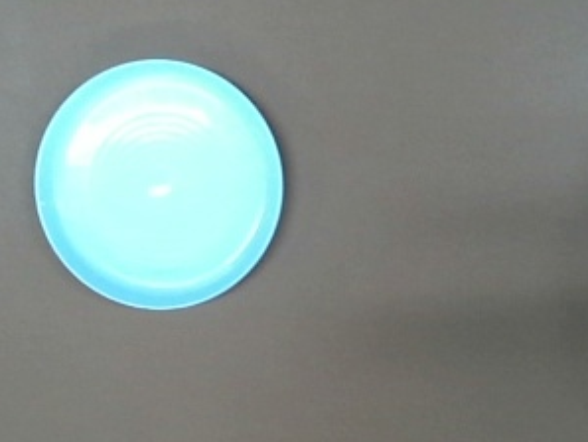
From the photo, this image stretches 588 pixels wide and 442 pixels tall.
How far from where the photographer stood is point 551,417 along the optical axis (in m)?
0.597

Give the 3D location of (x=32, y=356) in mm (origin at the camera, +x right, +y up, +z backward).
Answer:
(-209, -108, -597)

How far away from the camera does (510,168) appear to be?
58.1 centimetres

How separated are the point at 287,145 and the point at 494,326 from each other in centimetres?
21.0

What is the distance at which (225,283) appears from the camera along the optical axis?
57.6 centimetres

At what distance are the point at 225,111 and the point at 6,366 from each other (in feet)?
0.879

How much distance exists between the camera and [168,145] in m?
0.574

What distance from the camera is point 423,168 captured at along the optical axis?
1.909 feet

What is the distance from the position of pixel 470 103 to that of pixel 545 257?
0.129 metres

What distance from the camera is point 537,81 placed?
576mm

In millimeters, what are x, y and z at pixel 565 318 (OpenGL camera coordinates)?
(206, -75, -590)

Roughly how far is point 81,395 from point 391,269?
26.4 cm

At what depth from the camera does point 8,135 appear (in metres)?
0.583

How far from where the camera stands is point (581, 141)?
579 millimetres

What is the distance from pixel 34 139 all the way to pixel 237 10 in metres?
0.184

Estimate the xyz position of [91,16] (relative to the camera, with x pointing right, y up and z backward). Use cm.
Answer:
(-15.3, 15.5, -57.5)

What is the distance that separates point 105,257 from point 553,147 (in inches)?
13.70

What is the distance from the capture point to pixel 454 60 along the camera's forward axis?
0.575m
